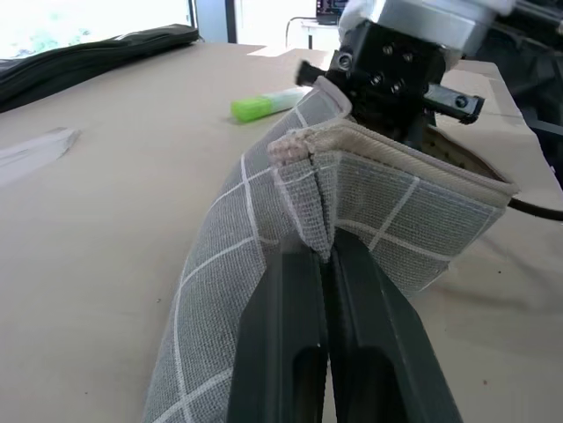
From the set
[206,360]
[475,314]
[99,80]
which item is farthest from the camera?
[99,80]

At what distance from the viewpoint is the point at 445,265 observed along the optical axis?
0.121 metres

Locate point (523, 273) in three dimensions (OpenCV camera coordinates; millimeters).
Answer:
(117, 29, 164)

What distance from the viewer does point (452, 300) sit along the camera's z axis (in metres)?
0.150

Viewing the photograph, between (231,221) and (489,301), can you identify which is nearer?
(231,221)

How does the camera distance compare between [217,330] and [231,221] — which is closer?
[217,330]

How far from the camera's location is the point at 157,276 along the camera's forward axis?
0.163 metres

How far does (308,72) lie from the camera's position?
0.166m

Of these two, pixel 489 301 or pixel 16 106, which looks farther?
pixel 16 106

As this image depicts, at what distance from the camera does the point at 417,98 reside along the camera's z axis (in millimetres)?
158

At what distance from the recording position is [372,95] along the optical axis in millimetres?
165

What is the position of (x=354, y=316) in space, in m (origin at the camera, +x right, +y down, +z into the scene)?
(0.013, 0.019, 0.062)

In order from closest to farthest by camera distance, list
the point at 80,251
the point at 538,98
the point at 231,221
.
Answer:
the point at 231,221, the point at 80,251, the point at 538,98

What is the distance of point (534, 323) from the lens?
0.139 m

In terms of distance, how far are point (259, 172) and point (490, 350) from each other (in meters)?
0.111

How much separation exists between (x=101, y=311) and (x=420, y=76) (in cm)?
17.5

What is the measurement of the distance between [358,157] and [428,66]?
0.095 meters

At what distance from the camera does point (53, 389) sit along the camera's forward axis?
0.116 metres

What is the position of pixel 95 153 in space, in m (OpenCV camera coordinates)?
(-0.154, -0.049, 0.281)

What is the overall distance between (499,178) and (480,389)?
2.98 inches

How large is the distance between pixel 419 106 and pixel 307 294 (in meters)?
0.130

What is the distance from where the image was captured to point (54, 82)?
1.399 feet

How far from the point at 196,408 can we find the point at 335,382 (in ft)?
0.124
